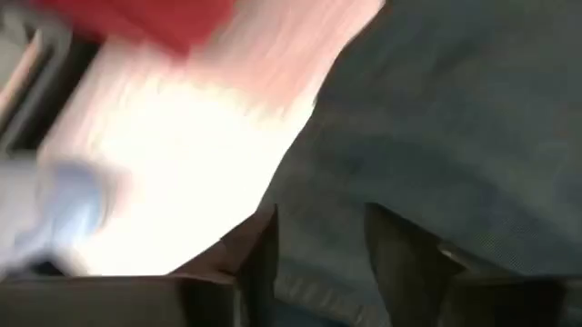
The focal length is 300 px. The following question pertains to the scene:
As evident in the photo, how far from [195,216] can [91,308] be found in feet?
0.516

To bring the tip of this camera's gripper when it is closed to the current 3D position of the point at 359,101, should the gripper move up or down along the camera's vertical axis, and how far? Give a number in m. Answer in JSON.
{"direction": "up", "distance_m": 0.058}

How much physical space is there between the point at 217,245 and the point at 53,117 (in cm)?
20.2

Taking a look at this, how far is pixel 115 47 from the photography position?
20.0 centimetres

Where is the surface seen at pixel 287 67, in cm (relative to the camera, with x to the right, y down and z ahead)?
(-0.4, -6.2, 18.3)

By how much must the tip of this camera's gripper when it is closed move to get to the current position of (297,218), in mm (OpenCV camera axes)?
(-8, 11, 64)

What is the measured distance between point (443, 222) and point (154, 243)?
0.582 feet

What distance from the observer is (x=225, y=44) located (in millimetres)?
189

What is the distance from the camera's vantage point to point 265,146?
184mm

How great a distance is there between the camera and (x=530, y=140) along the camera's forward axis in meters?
0.153

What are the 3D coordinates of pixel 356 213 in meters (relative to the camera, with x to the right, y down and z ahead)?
(0.037, 0.027, 0.172)

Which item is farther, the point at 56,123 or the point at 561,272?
the point at 56,123

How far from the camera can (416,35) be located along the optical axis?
16.8cm

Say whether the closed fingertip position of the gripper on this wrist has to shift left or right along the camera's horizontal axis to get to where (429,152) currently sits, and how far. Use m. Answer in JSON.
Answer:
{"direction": "right", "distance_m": 0.065}

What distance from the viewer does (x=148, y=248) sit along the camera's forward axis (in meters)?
0.193

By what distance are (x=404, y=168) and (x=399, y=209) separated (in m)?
0.023

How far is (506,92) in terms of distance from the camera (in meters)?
0.157

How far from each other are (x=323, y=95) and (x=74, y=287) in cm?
16.1

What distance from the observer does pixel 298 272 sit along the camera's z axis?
170mm

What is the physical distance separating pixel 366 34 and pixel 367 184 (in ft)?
0.297

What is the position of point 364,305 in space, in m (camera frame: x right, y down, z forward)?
(0.041, 0.079, 0.168)

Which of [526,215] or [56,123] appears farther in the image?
[56,123]

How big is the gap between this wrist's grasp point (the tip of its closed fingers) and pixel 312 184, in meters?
0.064

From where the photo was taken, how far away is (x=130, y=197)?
19.6 cm
